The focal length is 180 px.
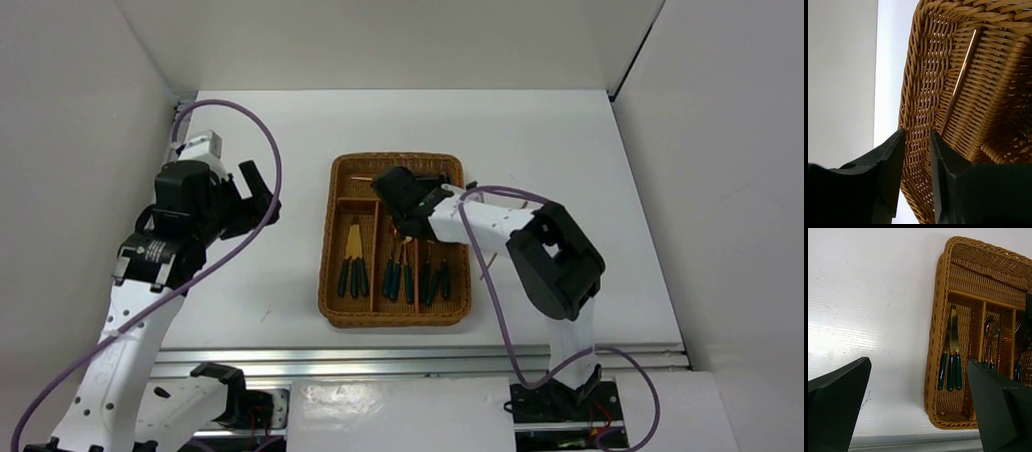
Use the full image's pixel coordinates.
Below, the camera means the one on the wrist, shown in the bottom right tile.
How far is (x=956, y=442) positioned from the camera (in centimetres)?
41.3

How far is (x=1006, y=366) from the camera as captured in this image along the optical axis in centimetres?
41.8

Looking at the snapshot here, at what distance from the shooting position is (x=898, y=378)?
0.383 metres

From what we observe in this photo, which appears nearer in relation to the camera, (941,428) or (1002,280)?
(941,428)

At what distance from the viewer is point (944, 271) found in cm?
36.5

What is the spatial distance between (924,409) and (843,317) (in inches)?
9.95

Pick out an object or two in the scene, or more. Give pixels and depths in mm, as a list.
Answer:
- tray (936, 335): 352 mm

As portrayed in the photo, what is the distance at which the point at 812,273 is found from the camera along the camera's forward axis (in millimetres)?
348

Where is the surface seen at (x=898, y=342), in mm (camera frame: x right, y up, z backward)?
(-44, -4, -388)

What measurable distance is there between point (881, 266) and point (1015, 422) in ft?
1.268

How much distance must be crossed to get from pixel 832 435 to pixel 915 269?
380 mm

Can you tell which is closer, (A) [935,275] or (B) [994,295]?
(A) [935,275]

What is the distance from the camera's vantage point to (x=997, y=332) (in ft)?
1.427

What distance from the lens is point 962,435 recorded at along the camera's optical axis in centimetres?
42.0

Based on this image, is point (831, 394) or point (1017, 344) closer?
point (831, 394)

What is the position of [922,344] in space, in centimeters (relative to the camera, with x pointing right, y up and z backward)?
(0.7, -1.0, -40.3)

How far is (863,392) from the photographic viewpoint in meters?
0.138

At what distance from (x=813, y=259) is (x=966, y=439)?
0.501 metres
